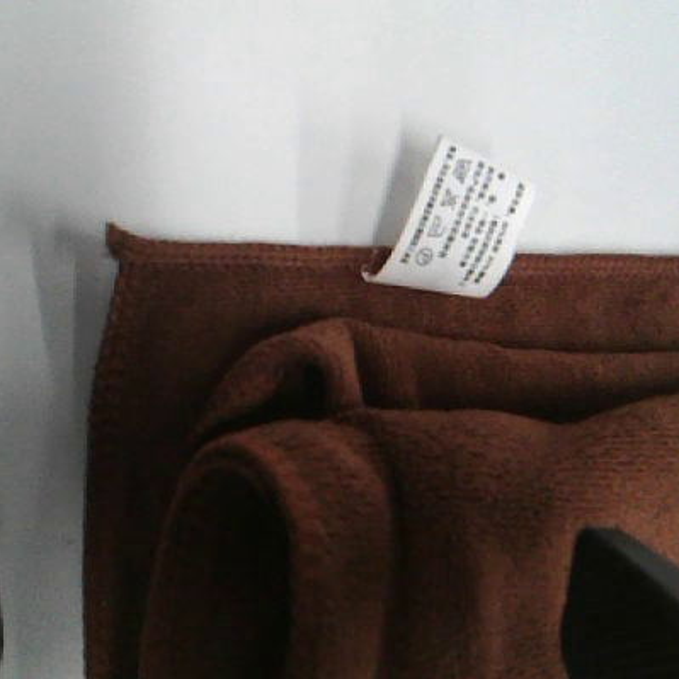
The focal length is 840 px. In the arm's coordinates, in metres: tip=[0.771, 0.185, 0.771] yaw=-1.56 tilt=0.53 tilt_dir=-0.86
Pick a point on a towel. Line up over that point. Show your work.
Towel: pixel (458, 543)
Spot straight below the gripper: (282, 591)
Offset right in the picture ≈ 0.025 m
Offset up in the picture ≈ 0.007 m
Picture right, in the arm's axes = (cos(yaw), sin(yaw)) = (cos(-1.56), sin(-1.56)) = (0.011, -1.000)
Picture up, in the arm's axes = (-sin(yaw), cos(yaw)) = (1.000, 0.011)
Move = offset right × picture right + offset up × picture up = 0.025 × (0.011, -1.000) + 0.007 × (1.000, 0.011) = (0.007, -0.025) m
Goal = tip + move = (0.771, 0.185) + (0.007, -0.025) = (0.778, 0.160) m
Distance to move = √(0.007² + (-0.025)²) = 0.026 m
Already lined up (within 0.02 m)? 0.026 ≥ 0.02, so no
